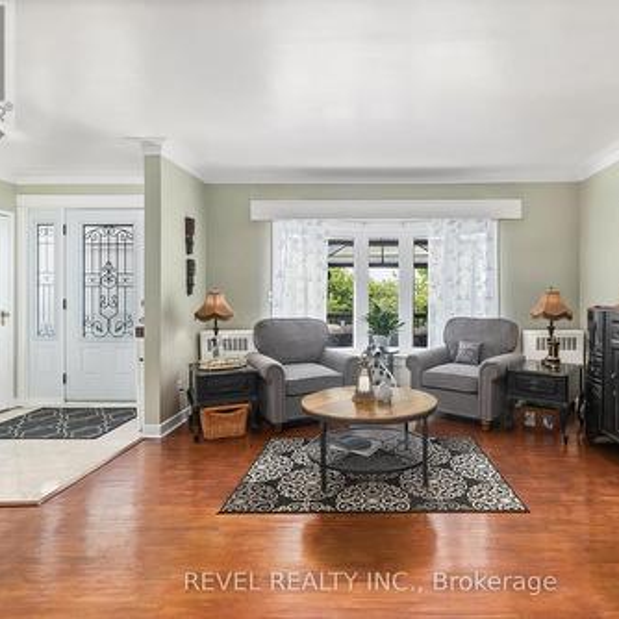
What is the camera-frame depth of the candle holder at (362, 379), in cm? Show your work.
Opposite edges: (367, 355), (363, 403)
Physical size across the view ≈ 33.9 cm
Size in the image = √((367 − 363)² + (403 − 355)²) = 48 px
Focal length ≈ 480 px
Depth = focal length × physical size ÷ size in the image = 480 × 33.9 ÷ 48 = 339.0 cm
